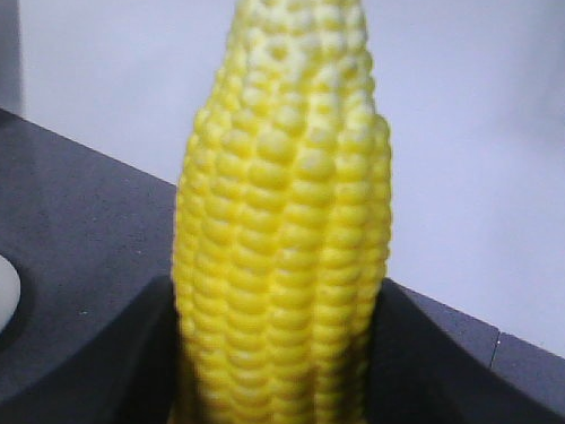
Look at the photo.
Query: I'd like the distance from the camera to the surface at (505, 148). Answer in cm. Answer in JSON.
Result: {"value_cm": 63.0}
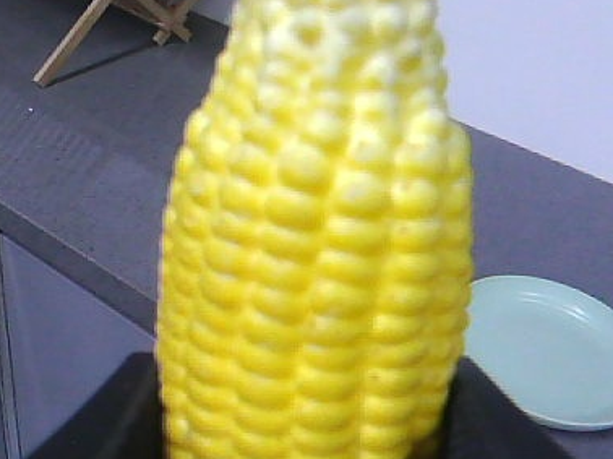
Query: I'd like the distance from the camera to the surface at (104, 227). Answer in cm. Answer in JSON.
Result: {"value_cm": 88.8}
